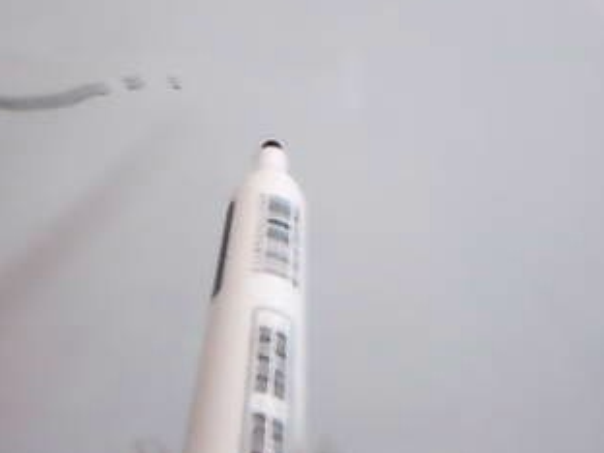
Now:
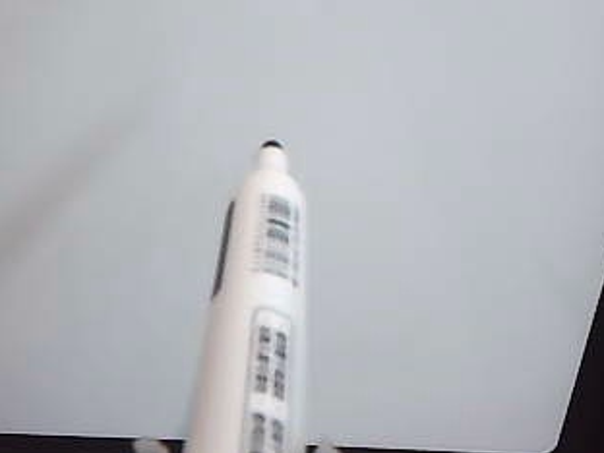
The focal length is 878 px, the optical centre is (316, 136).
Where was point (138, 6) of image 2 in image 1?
[196, 132]
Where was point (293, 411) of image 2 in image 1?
on the gripper
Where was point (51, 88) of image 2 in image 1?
[107, 208]
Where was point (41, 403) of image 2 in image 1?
out of view
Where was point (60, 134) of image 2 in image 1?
[114, 253]
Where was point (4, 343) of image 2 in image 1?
out of view
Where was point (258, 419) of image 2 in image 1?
on the gripper
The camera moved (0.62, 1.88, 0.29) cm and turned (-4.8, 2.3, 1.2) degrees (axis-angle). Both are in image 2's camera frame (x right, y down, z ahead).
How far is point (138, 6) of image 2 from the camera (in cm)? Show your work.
Same point in image 1: (196, 132)
Lens distortion: small
With the camera's turn undone = (196, 132) rotated by (4.8, -2.3, -1.2) degrees = (159, 61)
Parallax in y = 61 - 6 = 55 px
Pixels from centre = 61 - 136 = -75 px
Depth = (focal length * move down - pixels from centre * move ahead) / parallax = (878 * 1.88 - (-75) * 0.29) / 55 = (1650.64 - (-21.75)) / 55 = 1672.39 / 55 = 30.4 cm
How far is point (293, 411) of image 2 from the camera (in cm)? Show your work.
Same point in image 1: it moves with the camera, so can't triangulate
Depth ~ 10.6 cm
